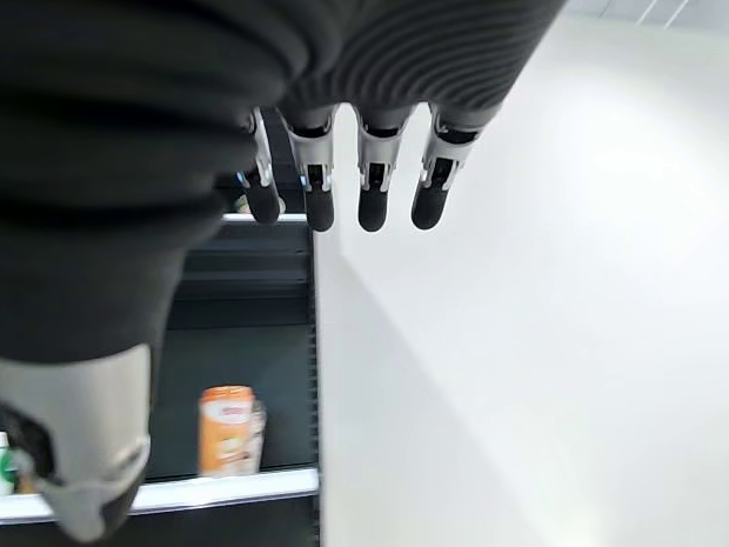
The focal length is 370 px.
| depth order the spot at pixel (516, 14) vs the spot at pixel (341, 278) - farther | The spot at pixel (341, 278). |
| range the spot at pixel (516, 14) to the spot at pixel (341, 278) | 24.4 inches. |
| the spot at pixel (390, 105) distance from viewpoint | 3.6 inches. |
